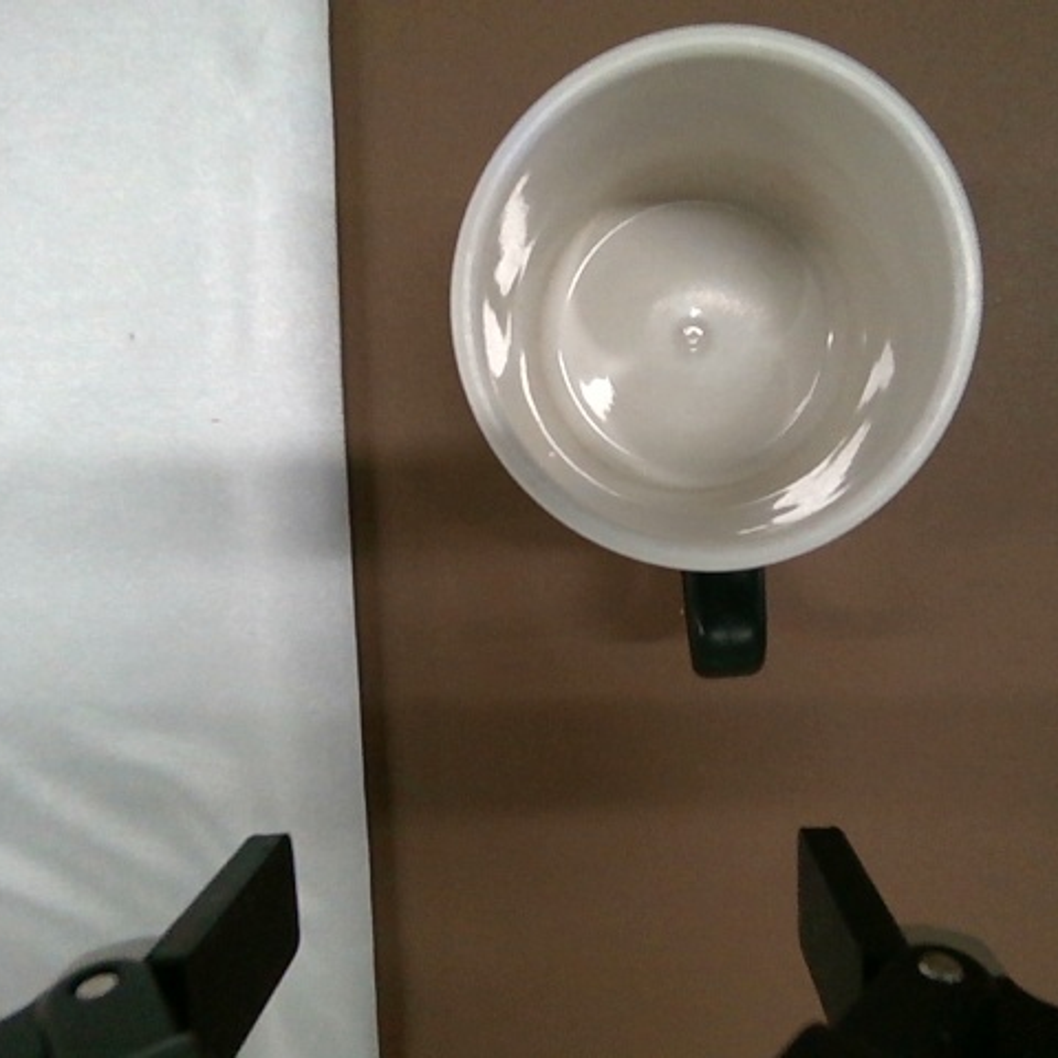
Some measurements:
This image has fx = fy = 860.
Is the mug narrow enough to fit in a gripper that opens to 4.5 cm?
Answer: no
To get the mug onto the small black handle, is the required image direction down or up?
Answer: down
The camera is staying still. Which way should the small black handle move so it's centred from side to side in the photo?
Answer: left
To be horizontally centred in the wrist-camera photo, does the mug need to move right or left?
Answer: left
